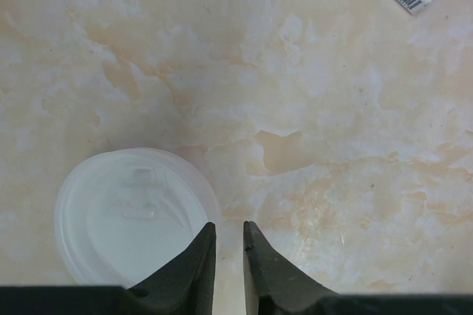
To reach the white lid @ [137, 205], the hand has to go left.
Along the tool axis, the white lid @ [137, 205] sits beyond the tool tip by 4.1 cm.
